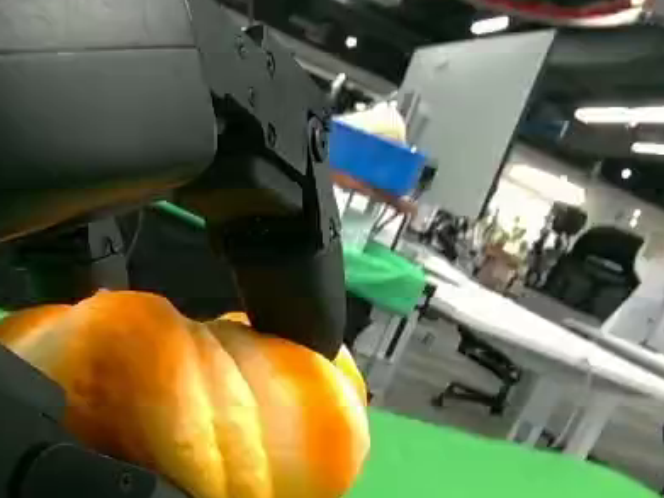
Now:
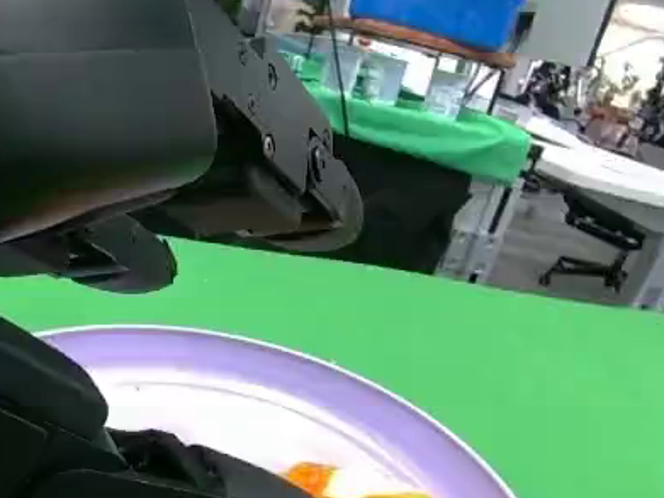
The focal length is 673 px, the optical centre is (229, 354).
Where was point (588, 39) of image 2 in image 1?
[481, 194]
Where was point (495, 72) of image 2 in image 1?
[399, 214]
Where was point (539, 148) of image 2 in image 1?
[433, 286]
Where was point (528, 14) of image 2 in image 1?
[431, 169]
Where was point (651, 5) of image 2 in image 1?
[537, 170]
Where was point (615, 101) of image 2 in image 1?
[506, 247]
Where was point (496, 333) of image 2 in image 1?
[380, 454]
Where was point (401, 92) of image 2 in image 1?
hidden
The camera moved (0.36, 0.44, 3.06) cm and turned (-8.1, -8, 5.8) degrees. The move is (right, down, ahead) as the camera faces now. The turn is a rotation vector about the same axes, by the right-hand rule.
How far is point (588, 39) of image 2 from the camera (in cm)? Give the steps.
Same point in image 1: (481, 194)
Lens distortion: small
Corrected for the turn = (481, 194) rotated by (8.1, 8, -5.8) degrees = (586, 41)
Parallax in x = 586 - 588 = -2 px, too small to triangulate
Depth ≈ 113.1 cm
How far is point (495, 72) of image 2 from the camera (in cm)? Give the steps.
Same point in image 1: (399, 214)
Lens distortion: small
Corrected for the turn = (399, 214) rotated by (8.1, 8, -5.8) degrees = (492, 78)
Parallax in y = 78 - 72 = 6 px, too small to triangulate
Depth ≈ 102.4 cm
